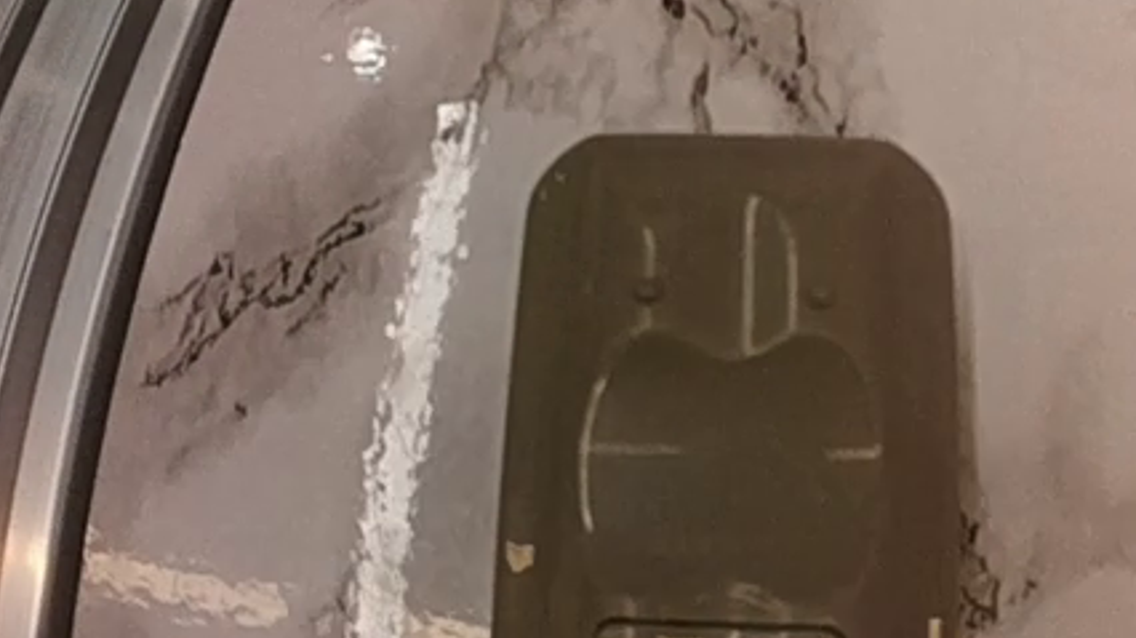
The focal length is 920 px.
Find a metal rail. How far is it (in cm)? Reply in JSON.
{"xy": [12, 241], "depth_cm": 12.3}
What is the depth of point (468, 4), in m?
0.14
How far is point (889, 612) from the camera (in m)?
0.08
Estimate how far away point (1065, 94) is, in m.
0.13
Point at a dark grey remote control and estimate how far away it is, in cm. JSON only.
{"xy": [718, 505], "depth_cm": 8.6}
